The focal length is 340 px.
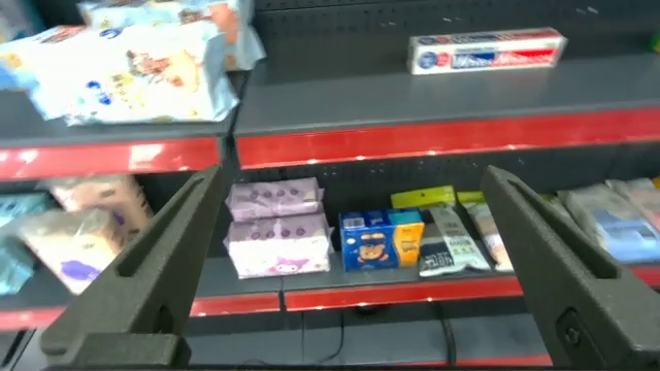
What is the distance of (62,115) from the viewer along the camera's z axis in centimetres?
48.2

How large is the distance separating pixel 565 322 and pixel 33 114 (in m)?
0.662

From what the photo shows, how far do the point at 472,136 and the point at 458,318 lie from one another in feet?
2.771

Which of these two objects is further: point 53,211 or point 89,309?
point 53,211

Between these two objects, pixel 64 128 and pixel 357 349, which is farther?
pixel 357 349

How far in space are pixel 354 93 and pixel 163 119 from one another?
268mm

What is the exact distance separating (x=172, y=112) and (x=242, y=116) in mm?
91

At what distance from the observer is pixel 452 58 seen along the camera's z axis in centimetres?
49.8

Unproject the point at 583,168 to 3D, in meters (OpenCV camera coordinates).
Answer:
(0.667, -0.070, 0.886)

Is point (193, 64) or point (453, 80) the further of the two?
point (453, 80)

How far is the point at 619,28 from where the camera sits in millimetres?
600

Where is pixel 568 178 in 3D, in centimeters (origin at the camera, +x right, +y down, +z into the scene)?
(64.4, -4.3, 90.8)

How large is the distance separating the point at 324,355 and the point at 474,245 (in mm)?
589

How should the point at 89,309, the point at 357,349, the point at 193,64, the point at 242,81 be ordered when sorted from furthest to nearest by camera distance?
1. the point at 357,349
2. the point at 242,81
3. the point at 193,64
4. the point at 89,309

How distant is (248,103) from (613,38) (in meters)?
0.627

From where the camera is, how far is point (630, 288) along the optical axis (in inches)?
2.94

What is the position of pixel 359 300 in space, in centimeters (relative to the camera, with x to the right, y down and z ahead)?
(6.2, 23.9, 75.6)

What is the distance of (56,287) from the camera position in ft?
2.873

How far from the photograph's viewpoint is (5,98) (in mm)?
533

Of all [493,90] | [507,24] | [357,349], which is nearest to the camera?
[493,90]

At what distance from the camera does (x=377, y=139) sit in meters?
0.437

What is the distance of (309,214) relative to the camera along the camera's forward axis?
2.569ft

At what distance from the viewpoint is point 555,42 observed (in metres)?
0.488
